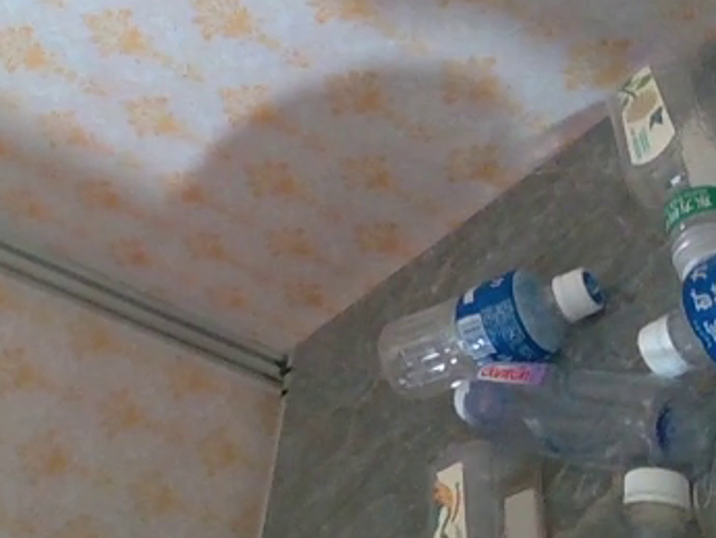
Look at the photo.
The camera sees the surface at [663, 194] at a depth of 47.4 cm.
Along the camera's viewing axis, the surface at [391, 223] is 78.3 cm out.
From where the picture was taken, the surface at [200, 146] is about 72.8 cm away.
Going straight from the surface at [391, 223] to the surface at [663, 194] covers 34.1 cm.
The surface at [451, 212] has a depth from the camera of 75.3 cm.
